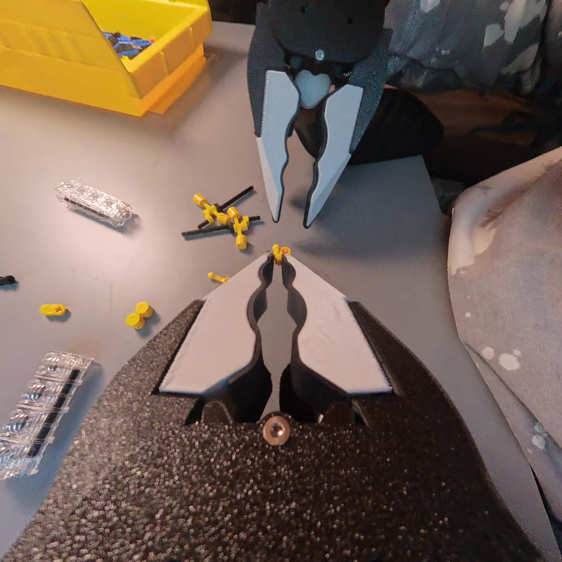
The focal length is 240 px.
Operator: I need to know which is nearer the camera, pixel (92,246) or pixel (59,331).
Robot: Pixel (59,331)
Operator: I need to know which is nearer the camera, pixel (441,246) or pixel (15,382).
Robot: Pixel (15,382)
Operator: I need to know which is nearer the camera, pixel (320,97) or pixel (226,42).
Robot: Pixel (320,97)
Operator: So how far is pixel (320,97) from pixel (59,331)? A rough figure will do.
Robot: 0.27 meters
